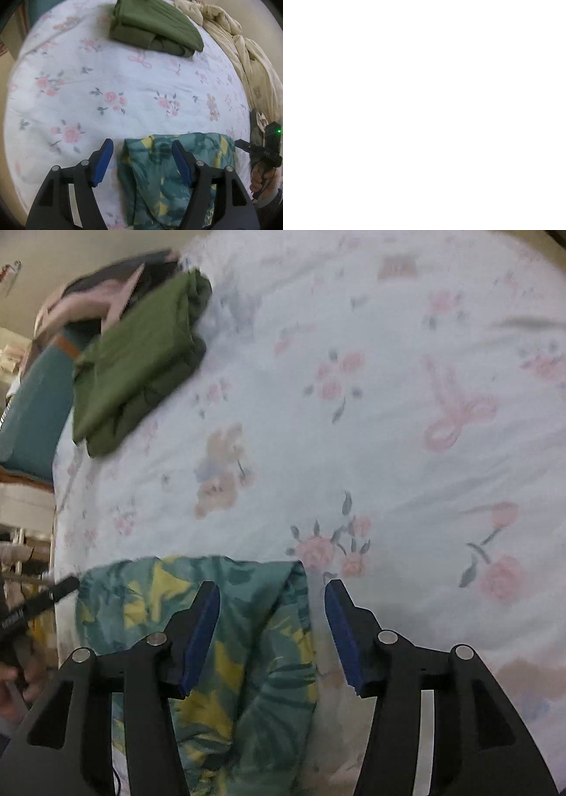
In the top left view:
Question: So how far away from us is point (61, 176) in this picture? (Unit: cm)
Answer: 5.6 cm

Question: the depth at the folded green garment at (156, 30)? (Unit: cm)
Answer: 17.1 cm

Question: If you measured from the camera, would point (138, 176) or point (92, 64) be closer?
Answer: Point (138, 176)

